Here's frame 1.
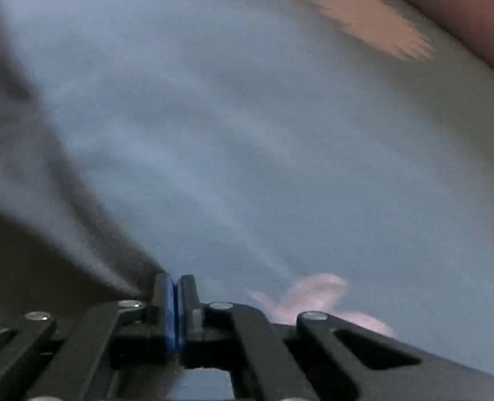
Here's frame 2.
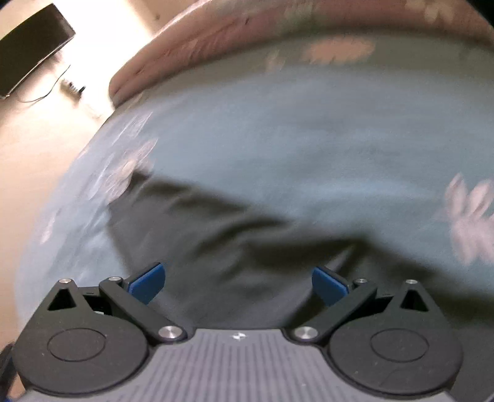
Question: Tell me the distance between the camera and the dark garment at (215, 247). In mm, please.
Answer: 202 mm

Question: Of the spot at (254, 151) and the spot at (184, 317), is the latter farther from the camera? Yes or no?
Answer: No

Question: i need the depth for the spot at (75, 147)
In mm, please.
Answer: 1246 mm

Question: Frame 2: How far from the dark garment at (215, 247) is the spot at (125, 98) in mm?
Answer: 1017 mm

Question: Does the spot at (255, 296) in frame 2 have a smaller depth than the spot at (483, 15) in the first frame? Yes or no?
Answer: Yes

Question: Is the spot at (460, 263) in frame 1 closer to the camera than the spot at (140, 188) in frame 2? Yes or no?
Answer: Yes

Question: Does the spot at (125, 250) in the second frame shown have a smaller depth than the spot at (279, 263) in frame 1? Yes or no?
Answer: No

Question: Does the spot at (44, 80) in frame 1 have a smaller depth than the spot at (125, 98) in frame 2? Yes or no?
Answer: Yes

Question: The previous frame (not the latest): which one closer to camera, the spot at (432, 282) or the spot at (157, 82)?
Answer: The spot at (432, 282)

